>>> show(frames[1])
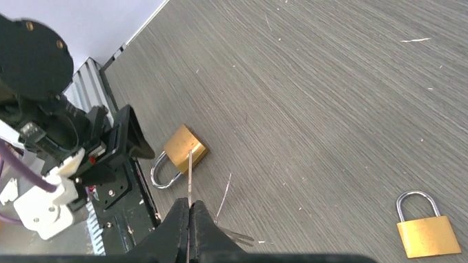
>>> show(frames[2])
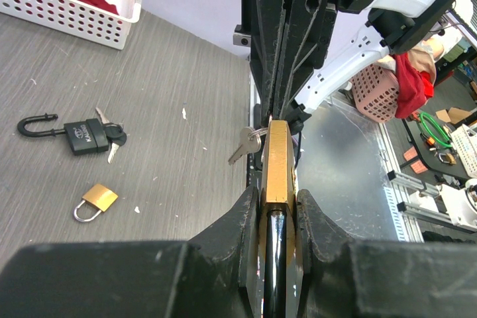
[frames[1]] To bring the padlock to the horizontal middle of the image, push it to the left.
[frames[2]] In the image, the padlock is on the left.
